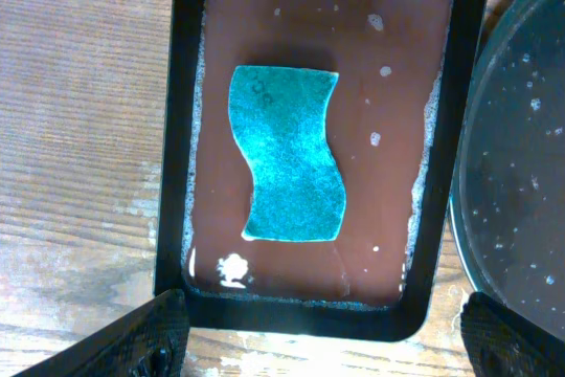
1. Relative to my fingertips, how far to the side is the green sponge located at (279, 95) (mm)?
29 mm to the left
2. Relative to the claw's center line in the wrist camera, how far up or down is the green sponge (mm)?
30 mm up
3. What forward distance along the gripper's axis separates the fingertips from the green sponge (mm)?
151 mm
